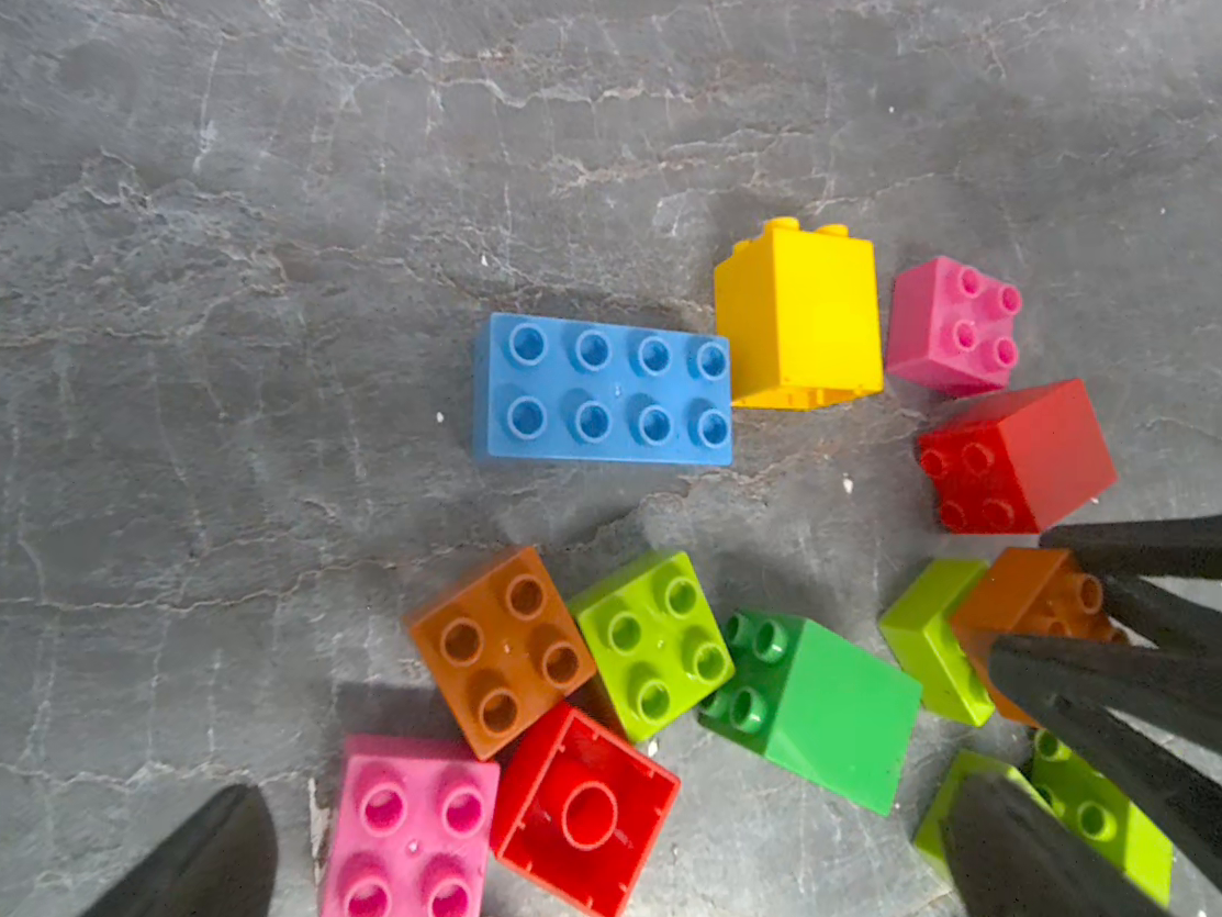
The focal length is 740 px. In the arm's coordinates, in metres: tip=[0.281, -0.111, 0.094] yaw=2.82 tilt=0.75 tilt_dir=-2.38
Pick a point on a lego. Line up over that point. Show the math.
Lego: at (796, 290)
Spot straight below the gripper: (480, 719)
Offset right in the picture ~ 0.077 m
Offset up in the picture ~ 0.093 m
Picture right, in the arm's axes = (cos(yaw), sin(yaw)) = (cos(2.82), sin(2.82)) = (-0.949, 0.316)
Picture up, in the arm's axes = (-sin(yaw), cos(yaw)) = (-0.316, -0.949)
Move = offset right * picture right + offset up * picture up = 0.077 * (-0.949, 0.316) + 0.093 * (-0.316, -0.949) = (-0.102, -0.064) m
Goal = tip + move = (0.281, -0.111) + (-0.102, -0.064) = (0.179, -0.175) m
Distance to move = sqrt((-0.102)**2 + (-0.064)**2) = 0.120 m
Already lined up (within 0.02 m)? 0.120 >= 0.02, so no
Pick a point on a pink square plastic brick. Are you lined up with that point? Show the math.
Pink square plastic brick: at (423, 790)
Spot straight below the gripper: (480, 719)
Offset right in the picture ~ -0.010 m
Offset up in the picture ~ -0.013 m
Picture right, in the arm's axes = (cos(yaw), sin(yaw)) = (cos(2.82), sin(2.82)) = (-0.949, 0.316)
Picture up, in the arm's axes = (-sin(yaw), cos(yaw)) = (-0.316, -0.949)
Move = offset right * picture right + offset up * picture up = -0.010 * (-0.949, 0.316) + (-0.013) * (-0.316, -0.949) = (0.014, 0.009) m
Goal = tip + move = (0.281, -0.111) + (0.014, 0.009) = (0.295, -0.102) m
Distance to move = sqrt(0.014**2 + 0.009**2) = 0.017 m
Lined up (within 0.02 m)? 0.017 < 0.02, so yes
